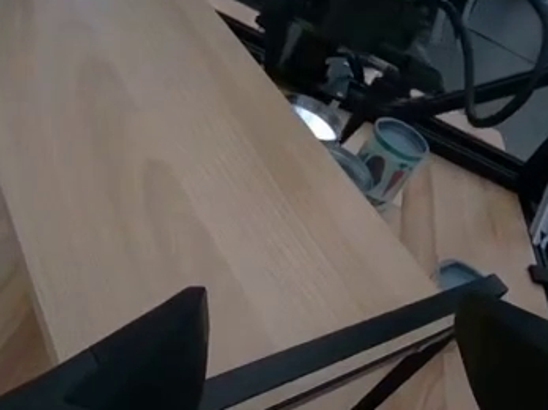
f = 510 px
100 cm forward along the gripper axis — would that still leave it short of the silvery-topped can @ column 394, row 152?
Nope

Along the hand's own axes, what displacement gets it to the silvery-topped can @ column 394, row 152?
Right 9.0 cm, down 5.0 cm, forward 42.1 cm

